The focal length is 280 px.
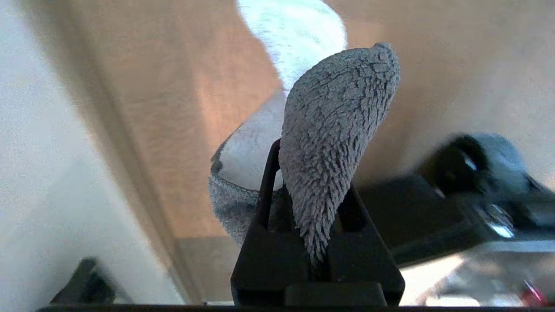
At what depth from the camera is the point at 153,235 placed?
65.9cm

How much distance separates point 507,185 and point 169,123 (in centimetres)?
54.2

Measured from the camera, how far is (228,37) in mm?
392

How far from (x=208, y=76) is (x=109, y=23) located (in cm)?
14.7

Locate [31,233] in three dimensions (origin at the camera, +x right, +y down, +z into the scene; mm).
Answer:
(-350, 103, 400)

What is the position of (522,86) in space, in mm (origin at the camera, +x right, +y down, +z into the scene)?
(383, -117, 432)

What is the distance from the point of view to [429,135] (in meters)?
0.492

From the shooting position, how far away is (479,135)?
447mm

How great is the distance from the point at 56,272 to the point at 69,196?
0.120 meters

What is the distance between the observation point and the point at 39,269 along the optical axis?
0.416 m

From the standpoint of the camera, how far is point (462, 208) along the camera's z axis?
396 mm

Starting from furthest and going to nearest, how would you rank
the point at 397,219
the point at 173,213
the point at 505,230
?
the point at 173,213 → the point at 397,219 → the point at 505,230

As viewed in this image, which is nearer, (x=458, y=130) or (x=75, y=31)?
(x=75, y=31)

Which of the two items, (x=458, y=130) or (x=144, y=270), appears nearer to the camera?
(x=458, y=130)

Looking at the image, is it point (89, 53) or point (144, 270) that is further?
point (144, 270)

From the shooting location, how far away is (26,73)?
0.371 metres

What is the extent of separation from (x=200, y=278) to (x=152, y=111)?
555 mm

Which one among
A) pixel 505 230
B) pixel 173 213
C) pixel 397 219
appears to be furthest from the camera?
pixel 173 213

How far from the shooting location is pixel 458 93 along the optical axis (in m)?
0.441

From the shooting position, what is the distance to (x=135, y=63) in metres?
0.420

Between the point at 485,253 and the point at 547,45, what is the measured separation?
309 millimetres

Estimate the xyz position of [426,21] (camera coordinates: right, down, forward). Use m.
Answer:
(0.202, -0.189, 0.376)

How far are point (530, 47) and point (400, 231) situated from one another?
32.2cm
